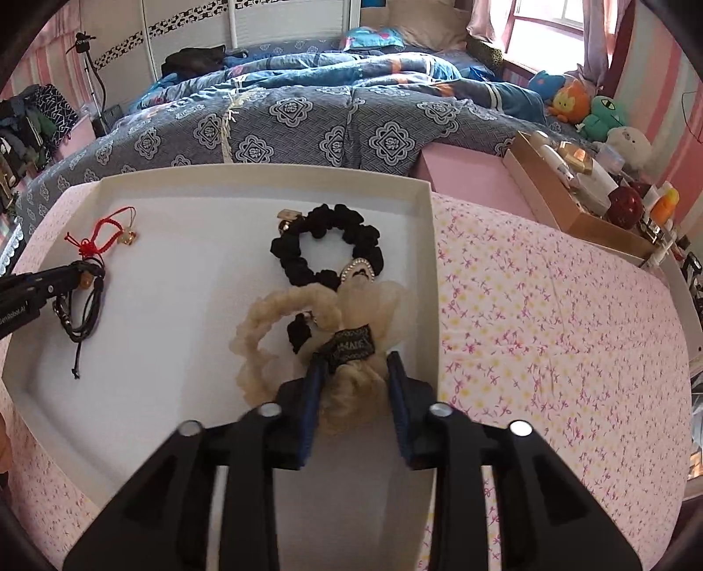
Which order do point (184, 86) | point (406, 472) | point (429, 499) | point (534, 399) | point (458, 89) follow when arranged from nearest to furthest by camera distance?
1. point (429, 499)
2. point (406, 472)
3. point (534, 399)
4. point (458, 89)
5. point (184, 86)

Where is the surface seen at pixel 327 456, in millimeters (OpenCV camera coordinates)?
(-12, 80, 111)

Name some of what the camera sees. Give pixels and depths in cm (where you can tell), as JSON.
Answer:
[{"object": "cream fluffy scrunchie", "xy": [282, 326]}, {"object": "black scrunchie", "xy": [327, 250], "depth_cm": 17.3}]

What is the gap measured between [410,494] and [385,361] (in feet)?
0.213

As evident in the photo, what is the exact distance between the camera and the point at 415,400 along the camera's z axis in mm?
85

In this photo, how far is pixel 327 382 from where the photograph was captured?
110 millimetres

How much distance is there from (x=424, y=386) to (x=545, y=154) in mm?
423

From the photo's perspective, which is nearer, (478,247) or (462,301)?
(462,301)

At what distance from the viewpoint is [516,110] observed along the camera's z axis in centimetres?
53.2

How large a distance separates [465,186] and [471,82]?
17.59 inches

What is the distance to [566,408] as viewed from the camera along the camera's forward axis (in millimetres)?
123

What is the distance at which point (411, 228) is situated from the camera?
0.599 ft

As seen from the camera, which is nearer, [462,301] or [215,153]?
[462,301]

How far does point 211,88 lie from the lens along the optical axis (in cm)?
85.3

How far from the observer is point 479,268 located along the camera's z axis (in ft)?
0.576

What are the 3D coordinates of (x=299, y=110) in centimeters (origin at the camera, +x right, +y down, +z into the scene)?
(-9.8, -32.9, 41.3)

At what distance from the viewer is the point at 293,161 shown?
1.638 ft

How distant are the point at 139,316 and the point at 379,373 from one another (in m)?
0.158
